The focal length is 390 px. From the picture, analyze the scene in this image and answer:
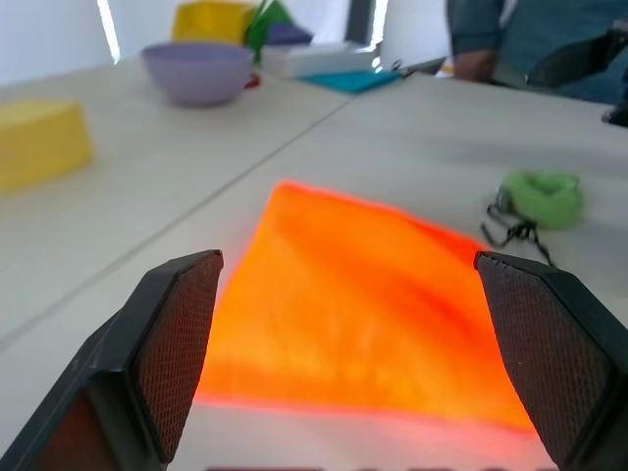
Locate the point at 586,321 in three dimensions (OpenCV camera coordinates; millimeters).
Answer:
(46, 14, 65)

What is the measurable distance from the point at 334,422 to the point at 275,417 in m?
0.024

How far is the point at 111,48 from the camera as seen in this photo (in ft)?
2.807

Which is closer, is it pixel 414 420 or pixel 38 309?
pixel 414 420

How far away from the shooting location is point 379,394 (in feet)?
0.532

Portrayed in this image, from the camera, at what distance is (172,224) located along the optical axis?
0.866 ft

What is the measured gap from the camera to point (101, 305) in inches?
8.04

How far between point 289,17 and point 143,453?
2.559ft

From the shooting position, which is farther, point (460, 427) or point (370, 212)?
point (370, 212)

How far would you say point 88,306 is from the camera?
0.666 feet

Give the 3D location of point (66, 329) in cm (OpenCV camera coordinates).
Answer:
(-12.3, 4.6, 19.0)

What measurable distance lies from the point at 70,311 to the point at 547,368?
21.3 centimetres

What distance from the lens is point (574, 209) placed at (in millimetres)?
270

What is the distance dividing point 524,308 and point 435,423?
100 millimetres

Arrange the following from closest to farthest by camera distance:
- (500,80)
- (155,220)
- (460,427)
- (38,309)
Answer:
(460,427) < (38,309) < (155,220) < (500,80)

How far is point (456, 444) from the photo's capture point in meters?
0.152

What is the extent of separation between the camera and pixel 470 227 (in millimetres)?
276

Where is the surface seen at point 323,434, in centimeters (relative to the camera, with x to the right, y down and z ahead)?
(0.4, 7.9, 15.4)

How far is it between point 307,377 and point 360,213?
10.5 centimetres

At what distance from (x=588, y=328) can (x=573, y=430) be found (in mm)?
18

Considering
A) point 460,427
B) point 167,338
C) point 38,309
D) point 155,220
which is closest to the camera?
point 167,338

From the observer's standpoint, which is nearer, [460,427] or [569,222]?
[460,427]

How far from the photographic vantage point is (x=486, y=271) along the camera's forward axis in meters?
0.097
